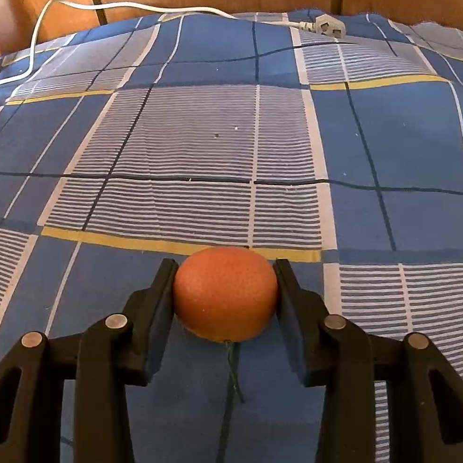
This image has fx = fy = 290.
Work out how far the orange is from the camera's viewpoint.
0.093 m
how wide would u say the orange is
0.038 m
